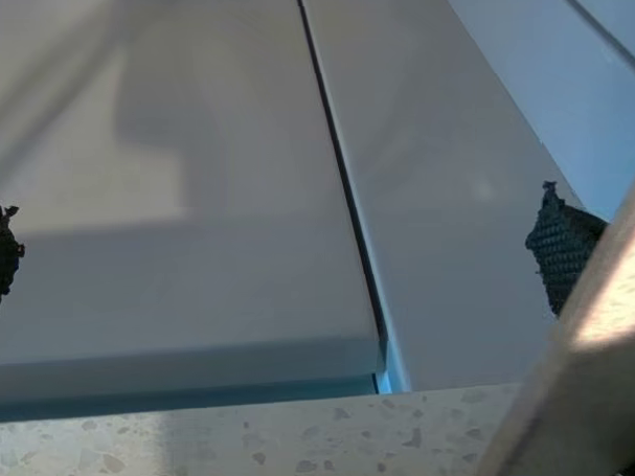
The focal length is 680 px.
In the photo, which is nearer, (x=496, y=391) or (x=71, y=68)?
(x=496, y=391)

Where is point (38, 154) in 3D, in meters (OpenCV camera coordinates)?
(-0.116, -0.035, 0.265)

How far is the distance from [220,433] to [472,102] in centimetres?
19.4

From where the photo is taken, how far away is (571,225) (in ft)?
0.383

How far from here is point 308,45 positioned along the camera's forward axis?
1.091 ft

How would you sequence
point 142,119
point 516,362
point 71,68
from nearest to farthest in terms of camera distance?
1. point 516,362
2. point 142,119
3. point 71,68

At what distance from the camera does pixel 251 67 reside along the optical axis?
317 mm

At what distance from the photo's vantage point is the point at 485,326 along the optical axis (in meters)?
0.200

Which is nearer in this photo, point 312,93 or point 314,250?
point 314,250

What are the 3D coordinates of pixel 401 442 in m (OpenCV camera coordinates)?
(0.017, 0.044, 0.146)

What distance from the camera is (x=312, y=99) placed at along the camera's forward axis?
0.294 meters

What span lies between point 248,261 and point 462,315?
0.225ft

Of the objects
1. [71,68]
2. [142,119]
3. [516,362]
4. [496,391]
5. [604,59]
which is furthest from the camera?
[71,68]

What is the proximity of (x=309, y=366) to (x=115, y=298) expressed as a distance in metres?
0.064

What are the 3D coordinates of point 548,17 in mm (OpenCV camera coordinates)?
(79, -77, 252)

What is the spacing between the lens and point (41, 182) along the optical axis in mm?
251

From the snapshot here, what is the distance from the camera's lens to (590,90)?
0.229 meters

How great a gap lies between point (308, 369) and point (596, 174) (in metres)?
0.113

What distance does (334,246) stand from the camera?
8.93 inches

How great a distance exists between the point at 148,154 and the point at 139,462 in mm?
154

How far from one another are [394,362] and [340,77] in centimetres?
15.6

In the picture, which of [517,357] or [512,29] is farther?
[512,29]

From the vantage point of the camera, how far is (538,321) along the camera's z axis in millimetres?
203
